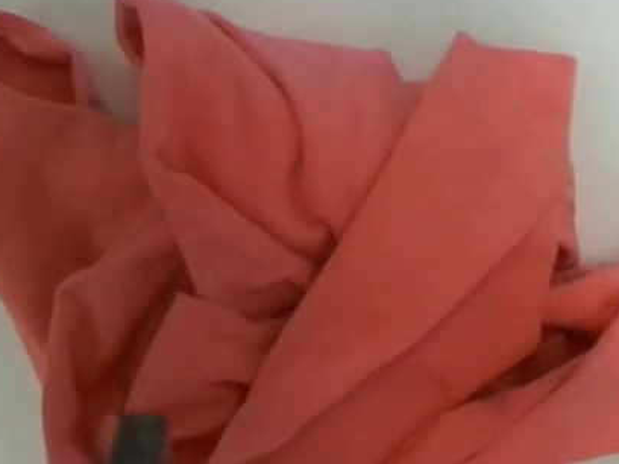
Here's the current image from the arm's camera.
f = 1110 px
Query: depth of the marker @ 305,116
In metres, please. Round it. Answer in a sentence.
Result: This photo doesn't show any marker.
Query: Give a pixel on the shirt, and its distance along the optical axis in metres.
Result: 399,247, 0.33 meters
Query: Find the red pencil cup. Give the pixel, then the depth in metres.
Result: I'd need a view that shows the red pencil cup, and this one doesn't.
